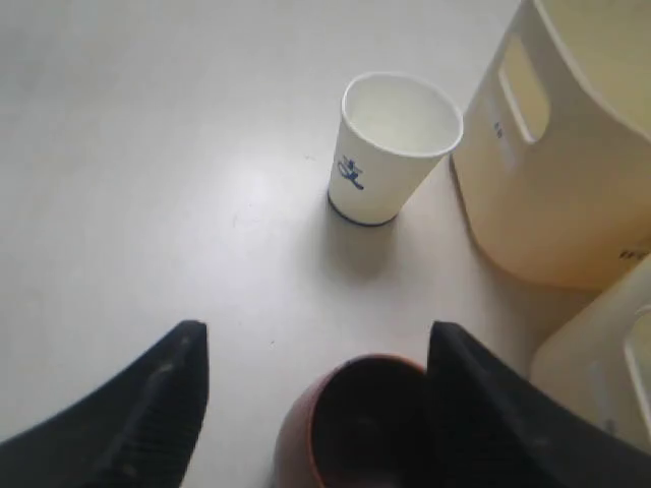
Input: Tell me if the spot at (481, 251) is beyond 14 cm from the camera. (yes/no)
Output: yes
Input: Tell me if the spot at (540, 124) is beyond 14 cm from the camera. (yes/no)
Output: yes
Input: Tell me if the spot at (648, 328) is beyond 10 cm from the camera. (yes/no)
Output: yes
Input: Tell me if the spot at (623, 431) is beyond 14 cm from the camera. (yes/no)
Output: yes
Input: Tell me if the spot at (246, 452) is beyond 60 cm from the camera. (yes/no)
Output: no
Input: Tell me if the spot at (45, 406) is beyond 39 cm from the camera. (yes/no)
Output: no
